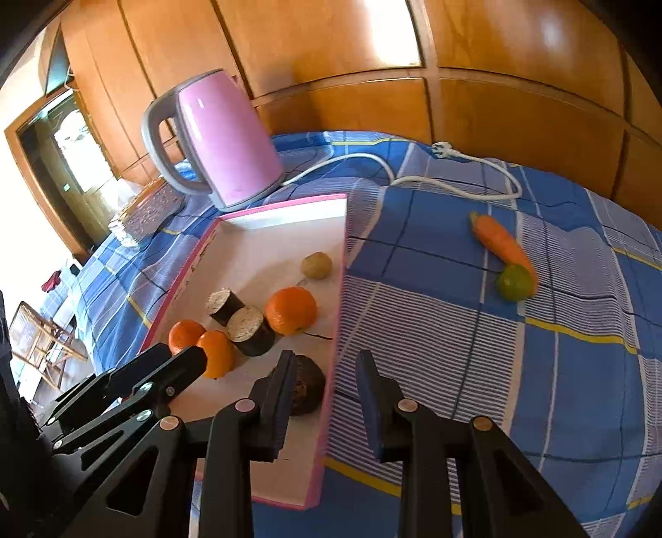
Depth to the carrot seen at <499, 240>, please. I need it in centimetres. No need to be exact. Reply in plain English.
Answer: From where the picture was taken, the carrot seen at <499, 240> is about 20 centimetres away.
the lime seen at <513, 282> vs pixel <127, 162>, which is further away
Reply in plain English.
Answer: Depth comparison of the lime seen at <513, 282> and pixel <127, 162>: the farther is pixel <127, 162>.
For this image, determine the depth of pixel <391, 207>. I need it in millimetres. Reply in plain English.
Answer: The distance between the lens and pixel <391, 207> is 286 millimetres.
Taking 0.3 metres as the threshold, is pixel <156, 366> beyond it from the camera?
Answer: Nope.
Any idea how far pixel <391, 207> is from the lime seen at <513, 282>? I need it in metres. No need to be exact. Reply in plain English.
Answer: The actual distance between pixel <391, 207> and the lime seen at <513, 282> is close to 0.17 metres.
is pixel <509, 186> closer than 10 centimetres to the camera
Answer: Nope.
